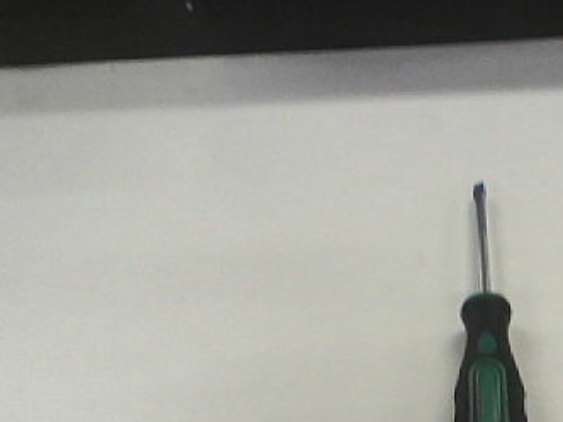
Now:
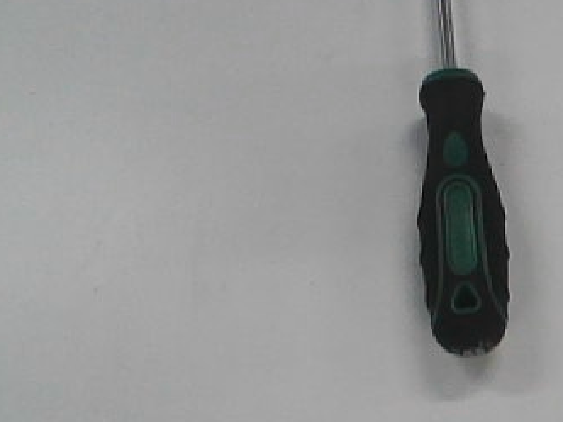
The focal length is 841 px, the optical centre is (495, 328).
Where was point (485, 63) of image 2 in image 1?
[514, 295]
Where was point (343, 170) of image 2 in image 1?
[398, 363]
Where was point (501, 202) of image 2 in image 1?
[521, 383]
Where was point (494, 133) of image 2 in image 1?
[519, 341]
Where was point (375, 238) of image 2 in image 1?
[419, 412]
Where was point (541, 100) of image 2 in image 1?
[558, 320]
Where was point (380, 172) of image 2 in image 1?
[427, 365]
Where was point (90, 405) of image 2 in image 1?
out of view
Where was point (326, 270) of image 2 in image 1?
out of view
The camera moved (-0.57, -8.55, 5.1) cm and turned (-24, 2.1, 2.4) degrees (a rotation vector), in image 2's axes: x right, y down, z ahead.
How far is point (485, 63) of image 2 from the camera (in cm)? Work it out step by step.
Same point in image 1: (514, 295)
Lens distortion: small
With the camera's turn undone = (514, 295) rotated by (24, -2.1, -2.4) degrees = (473, -87)
Shift in y = -87 - 63 = -150 px
Pixels from centre = -87 - 328 = -415 px
Depth = (focal length × move down - pixels from centre × move ahead) / shift = (841 × (-8.55) - (-415) × 5.1) / (-150) = (-7190.55 - (-2116.5)) / (-150) = -5074.05 / (-150) = 33.8 cm
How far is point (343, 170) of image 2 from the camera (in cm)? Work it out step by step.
Same point in image 1: (398, 363)
Lens distortion: small
With the camera's turn undone = (398, 363) rotated by (24, -2.1, -2.4) degrees = (352, -1)
Shift in y = -1 - 170 = -171 px
Pixels from centre = -1 - 328 = -329 px
Depth = (focal length × move down - pixels from centre × move ahead) / shift = (841 × (-8.55) - (-329) × 5.1) / (-171) = (-7190.55 - (-1677.9)) / (-171) = -5512.65 / (-171) = 32.2 cm
